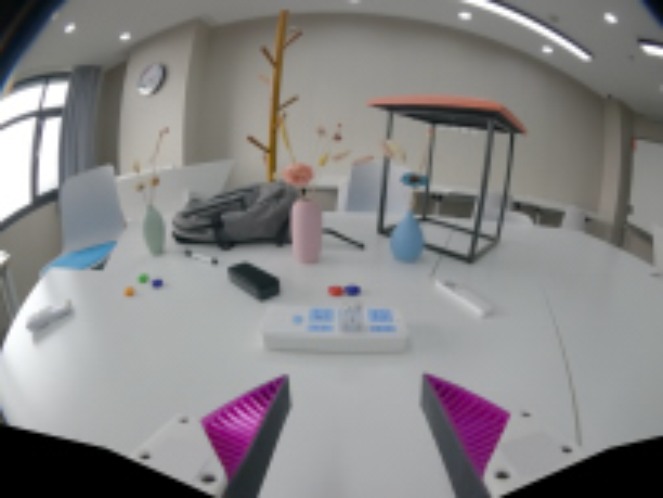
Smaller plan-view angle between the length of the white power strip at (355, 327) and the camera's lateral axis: 1°
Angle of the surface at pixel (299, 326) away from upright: 87°
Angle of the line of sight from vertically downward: 71°
